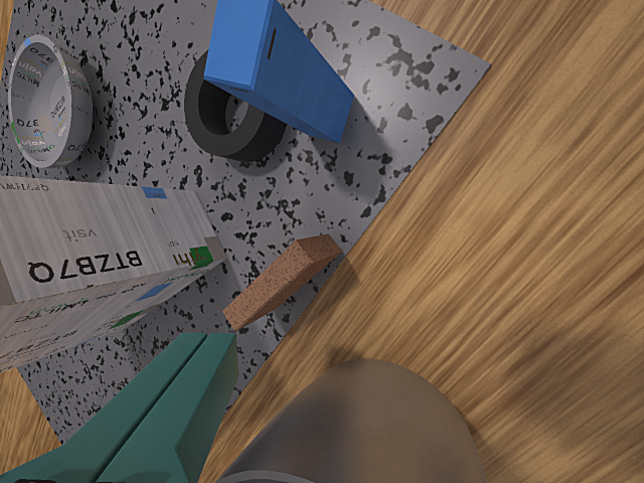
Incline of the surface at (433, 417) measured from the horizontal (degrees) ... 84
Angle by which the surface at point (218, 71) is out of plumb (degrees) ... 90
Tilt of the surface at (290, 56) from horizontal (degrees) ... 90
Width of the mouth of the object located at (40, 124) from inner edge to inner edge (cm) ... 7.8
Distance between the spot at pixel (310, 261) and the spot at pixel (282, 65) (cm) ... 6.4
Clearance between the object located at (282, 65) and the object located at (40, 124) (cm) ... 15.9
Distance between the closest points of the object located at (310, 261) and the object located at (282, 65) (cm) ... 4.3
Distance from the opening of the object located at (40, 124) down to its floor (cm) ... 1.8
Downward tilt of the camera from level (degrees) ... 65
